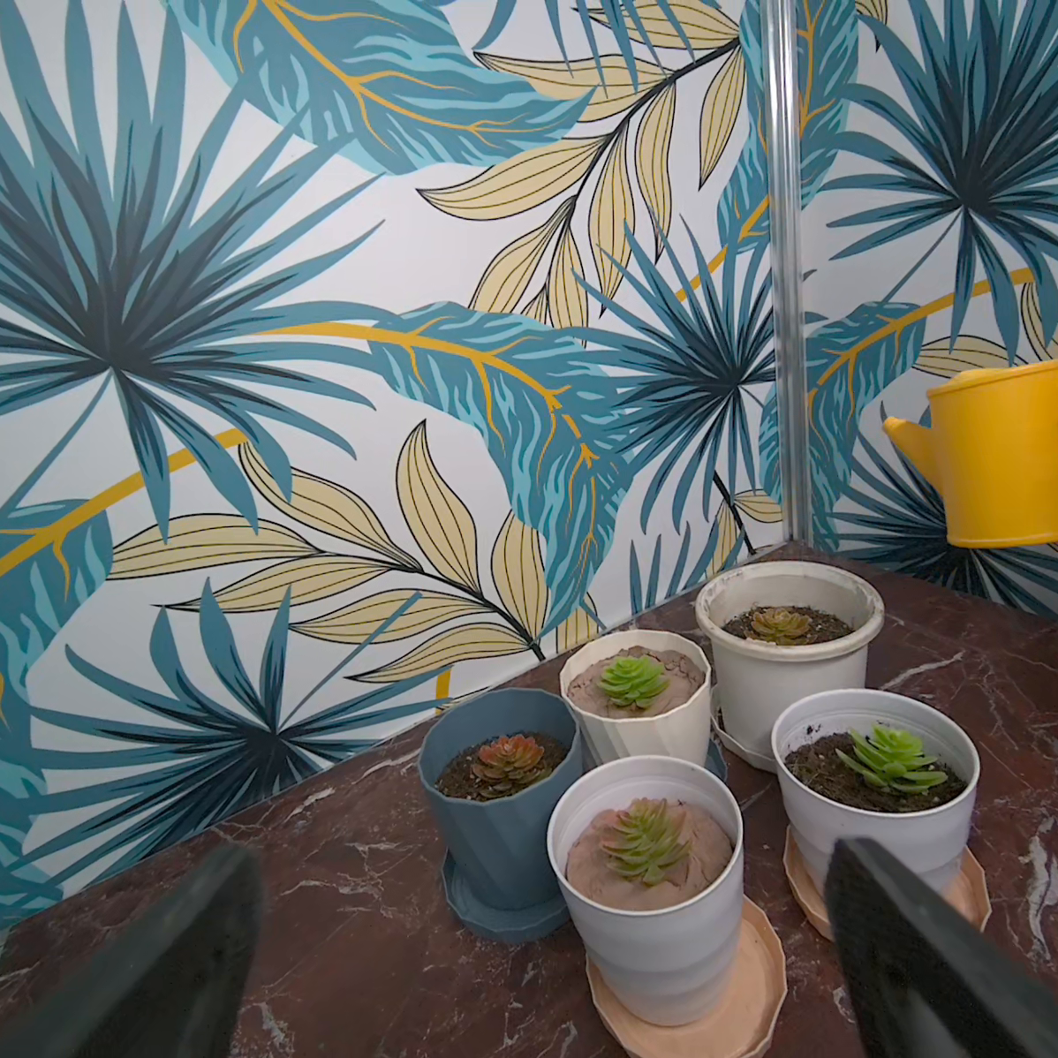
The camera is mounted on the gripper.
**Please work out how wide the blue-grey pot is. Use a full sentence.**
A gripper closing on the blue-grey pot needs an opening of about 11.1 cm.

